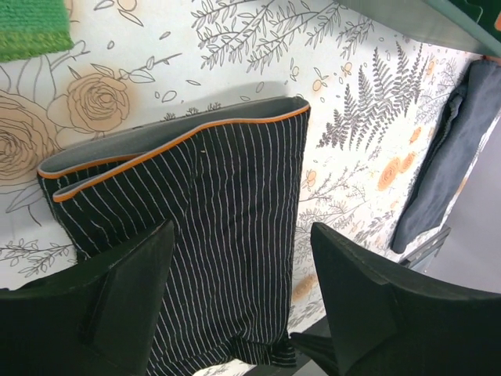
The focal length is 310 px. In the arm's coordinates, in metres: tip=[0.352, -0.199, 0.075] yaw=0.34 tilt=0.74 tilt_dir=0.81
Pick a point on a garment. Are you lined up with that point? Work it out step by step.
Garment: at (211, 174)
Going straight down, the gripper lands at: (198, 193)
Gap right in the image: about 0.009 m
Gap up in the image: about 0.010 m
Image right, in the arm's axes = (cos(yaw), sin(yaw)) = (cos(0.34), sin(0.34)) = (0.943, 0.333)
Image up, in the arm's axes = (-sin(yaw), cos(yaw)) = (-0.333, 0.943)
Move = gap right * image right + gap up * image up = 0.009 * (0.943, 0.333) + 0.010 * (-0.333, 0.943) = (0.005, 0.012) m
Goal = tip + move = (0.352, -0.199) + (0.005, 0.012) = (0.357, -0.187) m
Length of the move = sqrt(0.005^2 + 0.012^2) = 0.013 m
Lined up (within 0.02 m)? 0.013 < 0.02, so yes
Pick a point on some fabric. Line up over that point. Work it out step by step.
Fabric: at (473, 105)
Going straight down, the gripper lands at: (198, 193)
Gap right in the image: about 0.368 m
Gap up in the image: about -0.012 m, after correcting for the viewing angle (in raw pixels, the point is above the landing spot)
Image right, in the arm's axes = (cos(yaw), sin(yaw)) = (cos(0.34), sin(0.34)) = (0.943, 0.333)
Image up, in the arm's axes = (-sin(yaw), cos(yaw)) = (-0.333, 0.943)
Move = gap right * image right + gap up * image up = 0.368 * (0.943, 0.333) + (-0.012) * (-0.333, 0.943) = (0.351, 0.111) m
Goal = tip + move = (0.352, -0.199) + (0.351, 0.111) = (0.703, -0.088) m
Length of the move = sqrt(0.351^2 + 0.111^2) = 0.368 m
Already lined up (within 0.02 m)? 0.368 >= 0.02, so no
